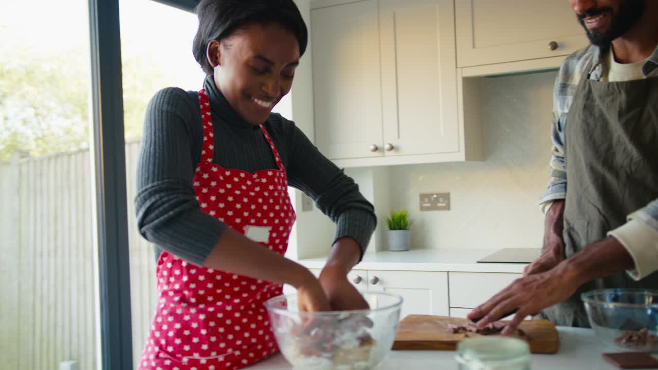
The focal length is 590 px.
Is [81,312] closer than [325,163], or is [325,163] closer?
[325,163]

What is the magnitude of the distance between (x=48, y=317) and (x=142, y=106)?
0.83m

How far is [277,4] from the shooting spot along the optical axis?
1.04 metres

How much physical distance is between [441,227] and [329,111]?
0.82 meters

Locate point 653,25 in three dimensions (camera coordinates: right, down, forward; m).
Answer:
(0.72, -0.35, 1.30)

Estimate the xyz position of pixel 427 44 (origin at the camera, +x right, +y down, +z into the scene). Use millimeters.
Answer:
(450, -640, 2684)

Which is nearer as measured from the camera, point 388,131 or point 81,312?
point 81,312

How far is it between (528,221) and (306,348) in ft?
7.44

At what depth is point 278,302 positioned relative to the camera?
0.93m

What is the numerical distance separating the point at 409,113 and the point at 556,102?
1292mm

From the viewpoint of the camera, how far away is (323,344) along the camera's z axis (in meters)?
0.78

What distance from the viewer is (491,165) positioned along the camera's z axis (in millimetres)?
2920

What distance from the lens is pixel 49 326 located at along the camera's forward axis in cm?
192

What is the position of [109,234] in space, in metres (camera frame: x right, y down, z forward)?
(-0.77, 0.17, 2.06)

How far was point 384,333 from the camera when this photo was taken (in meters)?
0.81

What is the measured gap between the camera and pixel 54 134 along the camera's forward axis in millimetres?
1925

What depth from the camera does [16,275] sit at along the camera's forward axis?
1.81 meters

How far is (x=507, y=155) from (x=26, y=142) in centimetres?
210

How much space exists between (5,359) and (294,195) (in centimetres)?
139

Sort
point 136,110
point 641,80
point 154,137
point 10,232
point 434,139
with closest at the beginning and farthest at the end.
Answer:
point 154,137 < point 641,80 < point 10,232 < point 136,110 < point 434,139

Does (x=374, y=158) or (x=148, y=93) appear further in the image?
(x=374, y=158)

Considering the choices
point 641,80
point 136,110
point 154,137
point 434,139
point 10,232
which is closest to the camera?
point 154,137

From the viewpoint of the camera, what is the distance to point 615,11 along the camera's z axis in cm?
127
